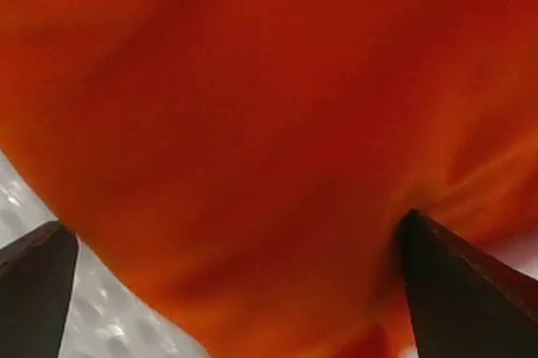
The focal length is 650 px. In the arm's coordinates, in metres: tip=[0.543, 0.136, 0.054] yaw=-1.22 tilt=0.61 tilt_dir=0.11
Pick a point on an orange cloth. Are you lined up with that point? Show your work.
Orange cloth: pixel (271, 2)
Going straight down, the gripper lands at: (235, 233)
Gap right in the image ≈ 0.008 m
Gap up in the image ≈ 0.053 m
Image right, in the arm's axes = (cos(yaw), sin(yaw)) = (cos(-1.22), sin(-1.22)) = (0.344, -0.939)
Image up, in the arm's axes = (-sin(yaw), cos(yaw)) = (0.939, 0.344)
Move = gap right × image right + gap up × image up = 0.008 × (0.344, -0.939) + 0.053 × (0.939, 0.344) = (0.053, 0.011) m
Goal = tip + move = (0.543, 0.136) + (0.053, 0.011) = (0.596, 0.147) m
Length of the move = √(0.053² + 0.011²) = 0.054 m
Lined up (within 0.02 m)? 0.054 ≥ 0.02, so no
